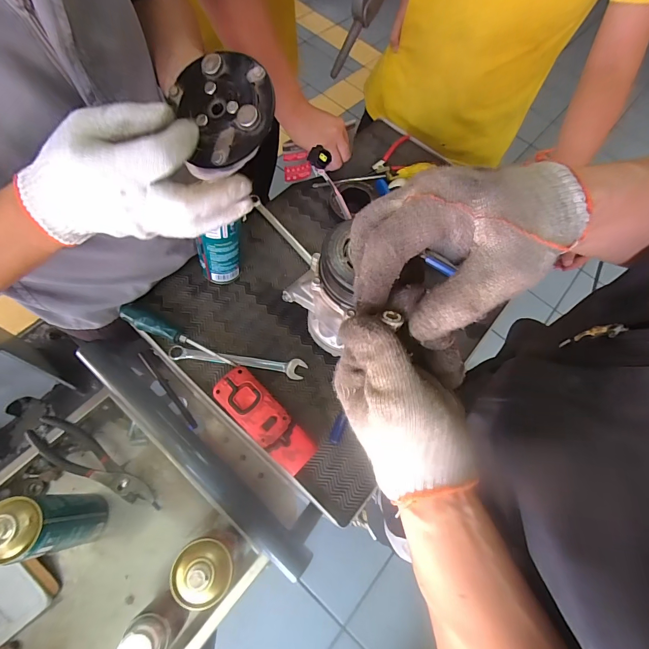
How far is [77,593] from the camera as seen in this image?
18.95 inches

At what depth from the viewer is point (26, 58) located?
0.944ft

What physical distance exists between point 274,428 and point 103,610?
328mm

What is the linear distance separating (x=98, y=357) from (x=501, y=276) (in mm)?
558

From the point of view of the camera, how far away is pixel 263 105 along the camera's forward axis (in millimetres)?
303

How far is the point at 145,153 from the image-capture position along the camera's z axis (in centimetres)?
25.7

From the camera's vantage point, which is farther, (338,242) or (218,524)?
(218,524)

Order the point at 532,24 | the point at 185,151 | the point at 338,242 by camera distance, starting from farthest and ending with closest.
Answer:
the point at 532,24
the point at 338,242
the point at 185,151

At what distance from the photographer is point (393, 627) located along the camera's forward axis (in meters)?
1.090

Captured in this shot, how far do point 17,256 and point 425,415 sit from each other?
0.355 metres

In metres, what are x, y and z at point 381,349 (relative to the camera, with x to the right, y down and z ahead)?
(0.035, 0.016, 0.224)

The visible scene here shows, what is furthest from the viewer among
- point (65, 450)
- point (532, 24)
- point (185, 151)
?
point (532, 24)

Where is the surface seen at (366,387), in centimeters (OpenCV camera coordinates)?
(2.7, 4.1, 23.7)

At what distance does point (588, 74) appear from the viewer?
2.003ft

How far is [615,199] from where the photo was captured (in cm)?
23.6

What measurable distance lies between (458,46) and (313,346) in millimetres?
642

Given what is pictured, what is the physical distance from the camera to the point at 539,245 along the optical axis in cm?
20.6

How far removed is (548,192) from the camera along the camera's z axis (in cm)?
21.5

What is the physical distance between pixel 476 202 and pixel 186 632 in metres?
0.585

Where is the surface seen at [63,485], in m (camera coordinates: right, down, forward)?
(-0.381, 0.236, 0.527)

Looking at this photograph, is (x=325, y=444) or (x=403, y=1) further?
(x=403, y=1)

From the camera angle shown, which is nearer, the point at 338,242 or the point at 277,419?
the point at 338,242

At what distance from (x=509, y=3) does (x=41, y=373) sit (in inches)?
58.32
